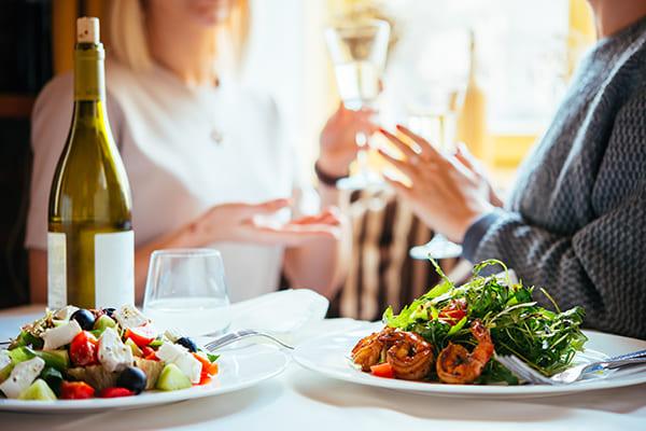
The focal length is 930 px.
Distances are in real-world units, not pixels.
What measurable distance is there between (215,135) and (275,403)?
1.38m

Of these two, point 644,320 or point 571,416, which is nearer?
point 571,416

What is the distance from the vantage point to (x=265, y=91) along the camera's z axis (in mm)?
2367

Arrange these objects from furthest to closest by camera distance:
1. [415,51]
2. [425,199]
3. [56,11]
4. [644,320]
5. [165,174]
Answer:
[415,51] > [56,11] > [165,174] > [425,199] > [644,320]

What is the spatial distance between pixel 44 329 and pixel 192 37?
4.48 feet

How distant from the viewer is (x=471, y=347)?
0.87 meters

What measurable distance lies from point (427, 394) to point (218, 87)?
1.49m

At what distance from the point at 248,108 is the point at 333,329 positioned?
1.15 meters

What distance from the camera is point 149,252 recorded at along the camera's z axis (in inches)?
74.5

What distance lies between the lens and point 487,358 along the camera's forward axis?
840mm

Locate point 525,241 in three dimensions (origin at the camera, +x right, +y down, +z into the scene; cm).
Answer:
(29, 4, 131)

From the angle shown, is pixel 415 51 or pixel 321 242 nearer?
pixel 321 242

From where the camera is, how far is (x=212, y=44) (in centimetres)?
223

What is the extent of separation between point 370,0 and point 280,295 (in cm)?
231

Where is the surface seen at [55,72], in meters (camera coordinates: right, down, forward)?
(-0.73, -0.39, 2.52)

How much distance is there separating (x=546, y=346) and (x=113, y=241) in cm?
49

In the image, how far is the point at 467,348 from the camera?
0.88m

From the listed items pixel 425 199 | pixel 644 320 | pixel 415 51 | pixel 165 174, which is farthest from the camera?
pixel 415 51

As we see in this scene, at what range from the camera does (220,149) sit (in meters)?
2.15

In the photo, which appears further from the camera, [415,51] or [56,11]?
[415,51]

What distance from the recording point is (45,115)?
77.4 inches

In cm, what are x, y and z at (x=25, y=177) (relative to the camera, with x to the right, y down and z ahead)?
(-74, -9, 230)

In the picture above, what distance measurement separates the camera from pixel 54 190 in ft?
3.92
